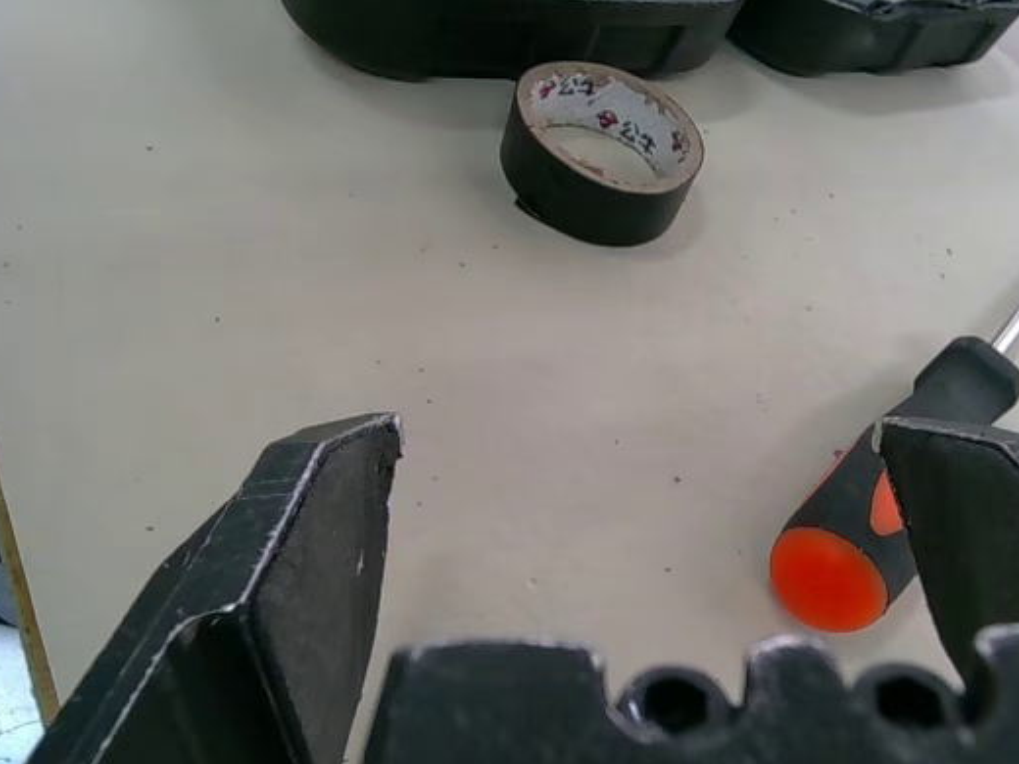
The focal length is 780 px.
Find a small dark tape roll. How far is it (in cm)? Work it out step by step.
Pixel: (596, 206)
Edge pixels: (509, 113), (685, 194)
Apparent span = sqrt((685 - 509)**2 + (194 - 113)**2) = 194 px
Actual span ~ 4.6 cm
Distance = focal length * actual span / apparent span = 780 * 4.6 / 194 = 18.5 cm
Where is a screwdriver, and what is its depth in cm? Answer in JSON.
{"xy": [841, 559], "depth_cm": 13.2}
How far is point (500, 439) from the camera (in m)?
0.147
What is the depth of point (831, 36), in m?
0.252
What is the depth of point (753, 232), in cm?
21.1
